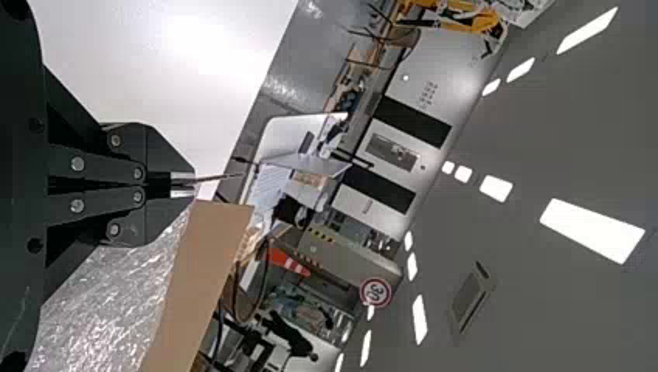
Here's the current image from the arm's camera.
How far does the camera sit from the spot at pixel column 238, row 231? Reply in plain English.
The spot at pixel column 238, row 231 lies at roughly 43.0 cm from the camera.

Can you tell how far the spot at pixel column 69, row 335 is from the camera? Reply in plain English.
Measured from the camera, the spot at pixel column 69, row 335 is 24.2 cm away.

